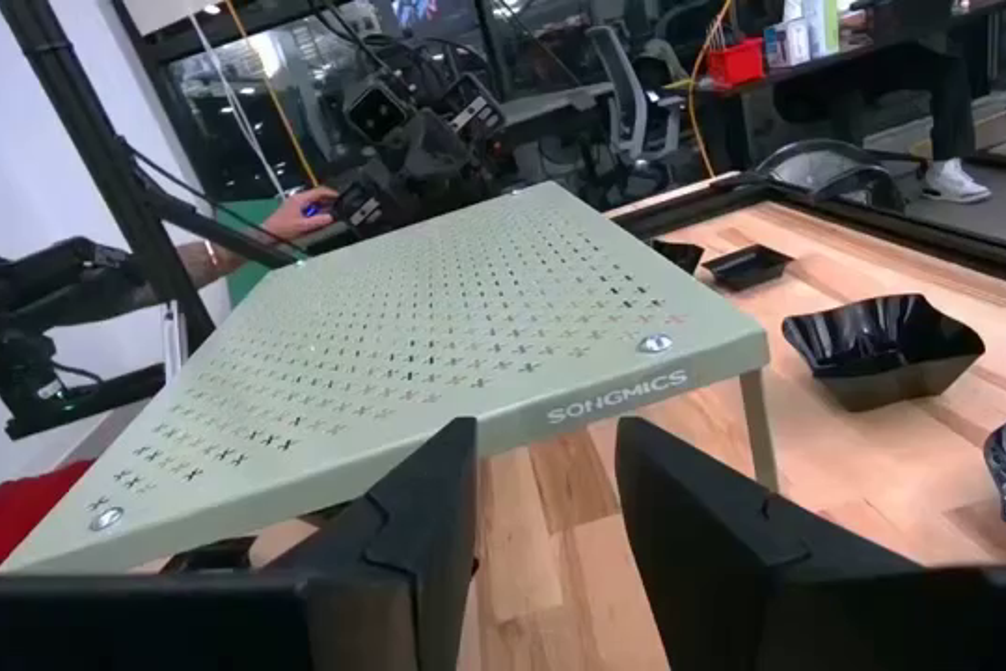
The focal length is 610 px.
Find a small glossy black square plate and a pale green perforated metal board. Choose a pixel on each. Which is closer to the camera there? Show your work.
Small glossy black square plate: pixel (749, 267), depth ~ 54.9 cm
Pale green perforated metal board: pixel (479, 315), depth ~ 24.0 cm
Depths: 24.0 < 54.9
Closer: pale green perforated metal board
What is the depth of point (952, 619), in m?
0.038
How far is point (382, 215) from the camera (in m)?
0.572
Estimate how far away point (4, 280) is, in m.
0.762
